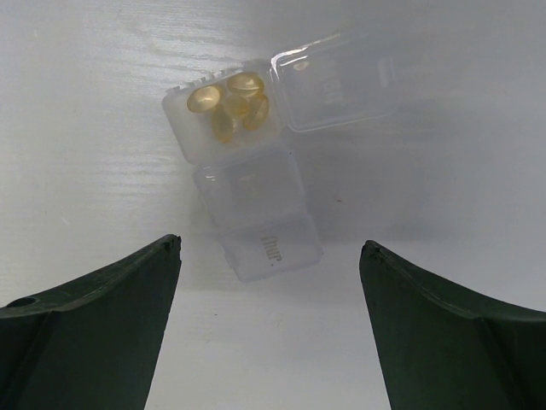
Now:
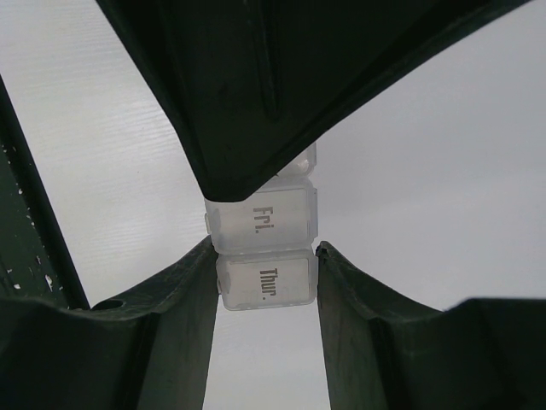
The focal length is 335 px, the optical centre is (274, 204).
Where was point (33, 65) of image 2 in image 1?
out of view
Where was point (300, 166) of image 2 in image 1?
moved
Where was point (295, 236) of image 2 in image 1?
moved
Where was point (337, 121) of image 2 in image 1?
moved
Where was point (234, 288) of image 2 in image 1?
moved
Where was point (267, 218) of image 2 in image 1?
moved
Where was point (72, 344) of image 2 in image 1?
on the gripper
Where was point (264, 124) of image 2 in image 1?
moved
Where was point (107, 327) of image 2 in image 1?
on the gripper
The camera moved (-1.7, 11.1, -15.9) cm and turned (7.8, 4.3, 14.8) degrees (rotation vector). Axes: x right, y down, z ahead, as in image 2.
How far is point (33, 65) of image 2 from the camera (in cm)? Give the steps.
Same point in image 1: out of view, so can't triangulate
Depth ≈ 27.2 cm
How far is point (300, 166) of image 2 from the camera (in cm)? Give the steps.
Same point in image 1: it moved, so can't triangulate
Depth ≈ 11.2 cm
